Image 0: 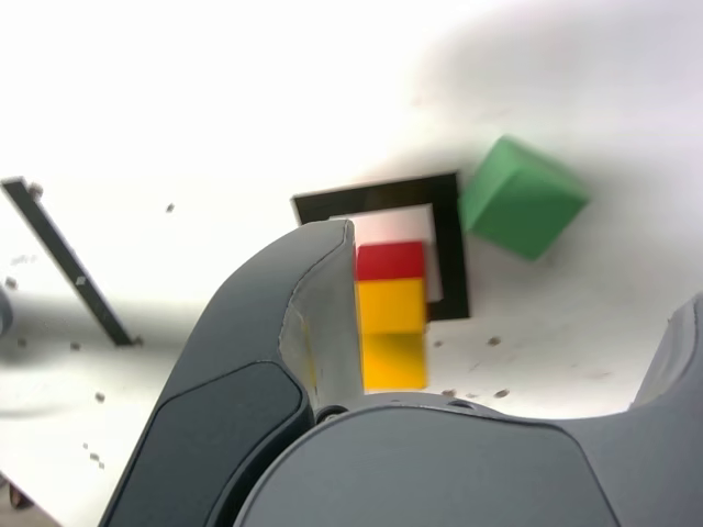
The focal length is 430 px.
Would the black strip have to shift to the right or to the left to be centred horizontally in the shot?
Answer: right
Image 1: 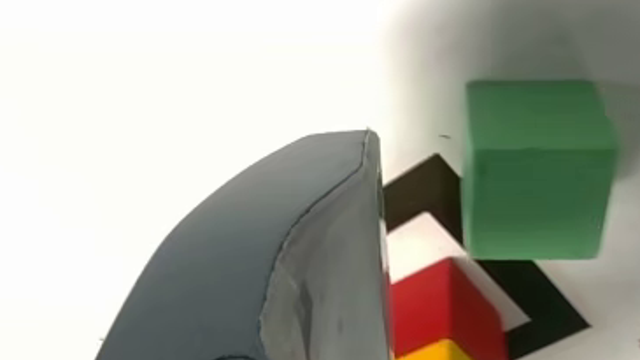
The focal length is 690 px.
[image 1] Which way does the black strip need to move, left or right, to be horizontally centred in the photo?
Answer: left
